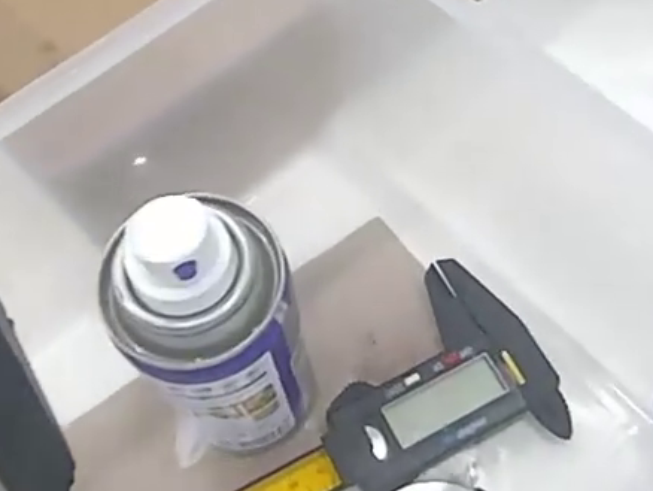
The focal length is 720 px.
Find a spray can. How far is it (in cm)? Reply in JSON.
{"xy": [196, 278], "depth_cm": 14.6}
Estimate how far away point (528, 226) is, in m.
0.24
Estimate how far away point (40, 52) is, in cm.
31.8
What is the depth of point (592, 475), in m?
0.23
